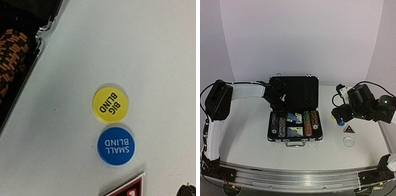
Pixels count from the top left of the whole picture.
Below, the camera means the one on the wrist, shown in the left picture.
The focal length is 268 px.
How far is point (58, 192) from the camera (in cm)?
29.7
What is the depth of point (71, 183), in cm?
30.4
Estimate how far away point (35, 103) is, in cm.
33.7
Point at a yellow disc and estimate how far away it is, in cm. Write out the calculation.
Pixel: (110, 104)
Edges: (110, 86), (110, 124)
Apparent size = 124 - 86 = 38 px
Physical size: about 5.1 cm
Distance = focal length * physical size / apparent size = 268 * 5.1 / 38 = 36.0 cm
